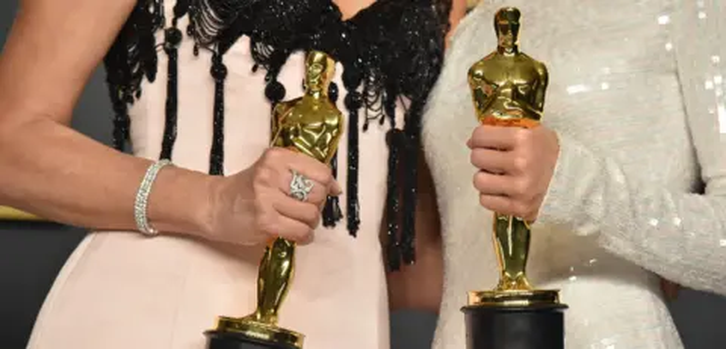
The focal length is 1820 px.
the black beaded fringe at [218, 117] depth ... 176 cm
measured distance the fringe tassel at [353, 147] to the gold oscar statuette at [510, 108] ... 25 cm
est. distance the sparkling bracelet at [144, 198] to the black beaded fringe at [218, 117] ... 12 cm
sensor-to-fringe tassel at [353, 147] distance ... 181 cm
line length the surface at [286, 18] to the surface at [675, 37] ... 37 cm
the gold oscar statuette at [510, 108] depth (from camera) ... 160 cm
estimated depth of the sparkling bracelet ... 170 cm
